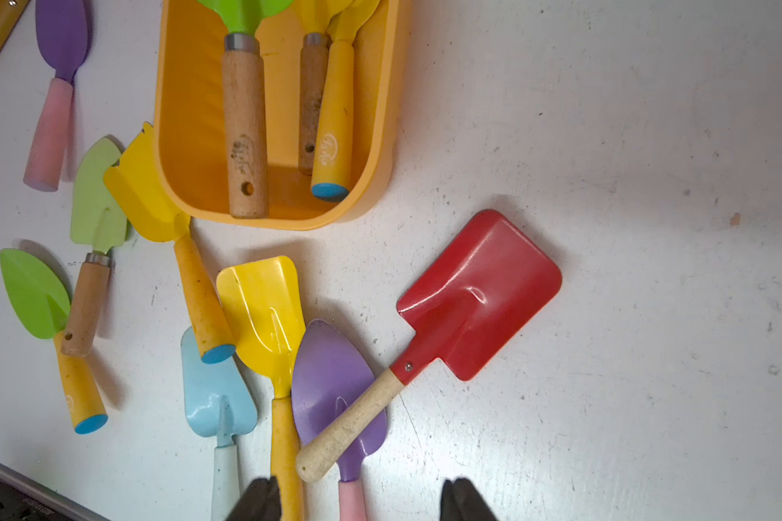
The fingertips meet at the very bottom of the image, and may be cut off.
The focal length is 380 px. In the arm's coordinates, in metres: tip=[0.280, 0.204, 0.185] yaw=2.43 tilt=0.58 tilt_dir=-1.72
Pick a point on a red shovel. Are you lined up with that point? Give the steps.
Red shovel: at (489, 279)
Spot straight below the gripper: (454, 370)
Error right in the picture: about 0.023 m
Error up in the picture: about 0.056 m
Picture right, in the arm's axes = (cos(yaw), sin(yaw)) = (cos(2.43), sin(2.43)) = (-0.757, 0.653)
Picture up, in the arm's axes = (-sin(yaw), cos(yaw)) = (-0.653, -0.757)
Move = error right * picture right + error up * picture up = 0.023 * (-0.757, 0.653) + 0.056 * (-0.653, -0.757) = (-0.054, -0.027) m
New position = tip + move = (0.280, 0.204) + (-0.054, -0.027) = (0.226, 0.177) m
Length of the move = sqrt((-0.054)^2 + (-0.027)^2) = 0.060 m
Lined up (within 0.02 m)? 0.060 >= 0.02, so no
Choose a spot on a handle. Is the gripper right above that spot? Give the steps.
Handle: at (320, 454)
Spot straight below the gripper: (454, 370)
Error right in the picture: about -0.085 m
Error up in the picture: about -0.052 m
Picture right, in the arm's axes = (cos(yaw), sin(yaw)) = (cos(2.43), sin(2.43)) = (-0.757, 0.653)
Picture up, in the arm's axes = (-sin(yaw), cos(yaw)) = (-0.653, -0.757)
Move = error right * picture right + error up * picture up = -0.085 * (-0.757, 0.653) + (-0.052) * (-0.653, -0.757) = (0.098, -0.016) m
New position = tip + move = (0.280, 0.204) + (0.098, -0.016) = (0.378, 0.188) m
Length of the move = sqrt(0.098^2 + (-0.016)^2) = 0.099 m
Lined up (within 0.02 m)? 0.099 >= 0.02, so no
